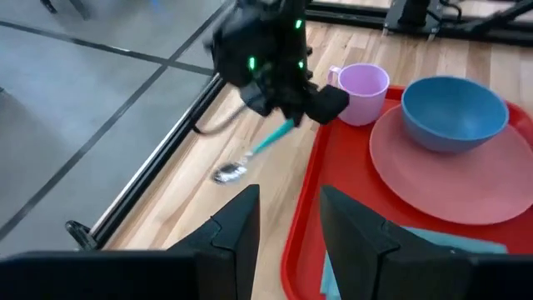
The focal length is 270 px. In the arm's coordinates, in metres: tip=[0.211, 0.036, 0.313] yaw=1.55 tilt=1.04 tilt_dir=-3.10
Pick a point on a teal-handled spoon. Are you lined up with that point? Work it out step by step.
Teal-handled spoon: at (250, 157)
Where the gripper would land, going straight down: below the image
Error right in the image ≈ -0.076 m
Error up in the image ≈ 0.263 m
Image right, in the arm's axes = (cos(yaw), sin(yaw)) = (cos(1.55), sin(1.55)) = (0.021, 1.000)
Image up, in the arm's axes = (-sin(yaw), cos(yaw)) = (-1.000, 0.021)
Move = error right × image right + error up × image up = -0.076 × (0.021, 1.000) + 0.263 × (-1.000, 0.021) = (-0.265, -0.070) m
New position = tip + move = (0.211, 0.036) + (-0.265, -0.070) = (-0.054, -0.034) m
Length of the move = √((-0.265)² + (-0.070)²) = 0.274 m
Lined up (within 0.02 m)? 0.274 ≥ 0.02, so no
